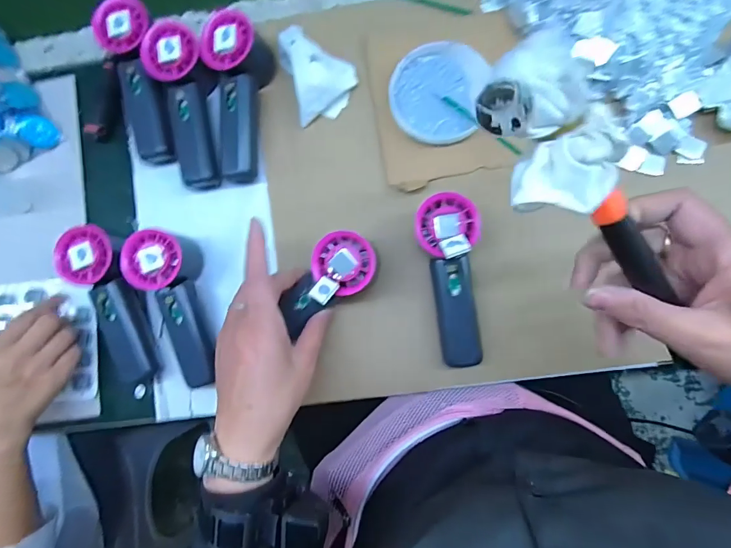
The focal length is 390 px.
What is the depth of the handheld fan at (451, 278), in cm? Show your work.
Edge pixels: (448, 192), (449, 366)
Real size ≈ 16.0 cm
Size in pixels = sqrt((449 - 448)^2 + (366 - 192)^2) = 174 px
Depth = focal length * real size / size in pixels = 390 * 16.0 / 174 = 35.9 cm
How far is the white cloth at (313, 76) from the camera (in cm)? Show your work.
Edge pixels: (299, 26), (329, 119)
Real size ≈ 10.0 cm
Size in pixels = sqrt((329 - 299)^2 + (119 - 26)^2) = 98 px
Depth = focal length * real size / size in pixels = 390 * 10.0 / 98 = 39.8 cm
